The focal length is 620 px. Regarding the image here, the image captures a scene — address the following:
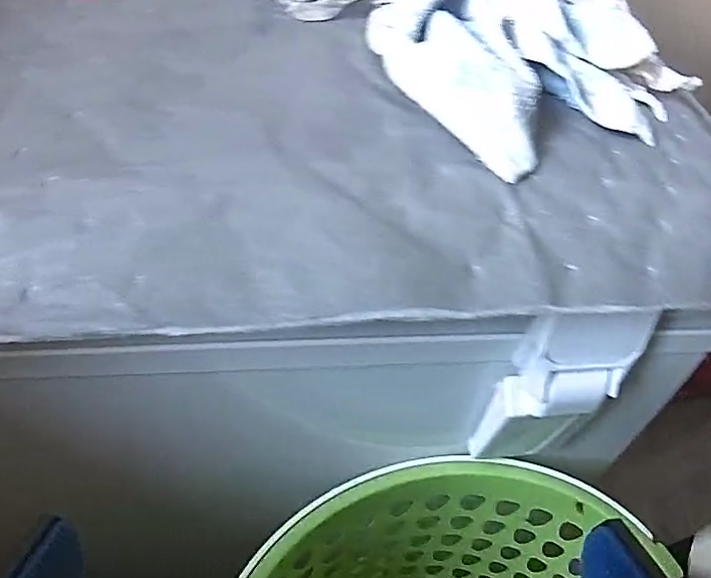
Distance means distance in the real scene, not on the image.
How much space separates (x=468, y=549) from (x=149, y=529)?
0.665ft

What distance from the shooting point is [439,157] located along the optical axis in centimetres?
22.0

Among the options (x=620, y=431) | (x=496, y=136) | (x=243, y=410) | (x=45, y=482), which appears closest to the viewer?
(x=496, y=136)

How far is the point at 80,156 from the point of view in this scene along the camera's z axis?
0.661 feet

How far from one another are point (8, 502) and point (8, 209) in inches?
8.34

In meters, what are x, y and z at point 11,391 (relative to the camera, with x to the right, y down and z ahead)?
(-0.143, 0.039, 0.228)

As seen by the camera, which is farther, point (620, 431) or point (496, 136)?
point (620, 431)

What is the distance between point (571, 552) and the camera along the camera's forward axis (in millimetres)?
329

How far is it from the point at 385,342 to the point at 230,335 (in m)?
0.076

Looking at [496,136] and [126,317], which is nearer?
[126,317]

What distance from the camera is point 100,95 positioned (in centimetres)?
23.0

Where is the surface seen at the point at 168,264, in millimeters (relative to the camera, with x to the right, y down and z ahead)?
(-54, -8, 175)

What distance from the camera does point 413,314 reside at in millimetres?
177

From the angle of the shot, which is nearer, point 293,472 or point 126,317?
point 126,317

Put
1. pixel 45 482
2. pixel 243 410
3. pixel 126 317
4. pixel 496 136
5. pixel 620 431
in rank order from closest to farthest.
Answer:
1. pixel 126 317
2. pixel 496 136
3. pixel 243 410
4. pixel 45 482
5. pixel 620 431

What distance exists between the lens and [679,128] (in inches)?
10.83

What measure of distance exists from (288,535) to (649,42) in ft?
0.957

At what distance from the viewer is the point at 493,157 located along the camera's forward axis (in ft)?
0.714

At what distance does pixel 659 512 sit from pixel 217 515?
90.1cm

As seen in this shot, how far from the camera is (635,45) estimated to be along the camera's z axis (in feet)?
0.846

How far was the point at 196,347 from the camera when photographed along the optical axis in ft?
0.739

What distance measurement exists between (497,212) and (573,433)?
0.550 ft

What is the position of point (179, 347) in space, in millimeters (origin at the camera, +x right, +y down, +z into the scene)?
(-65, 21, 223)
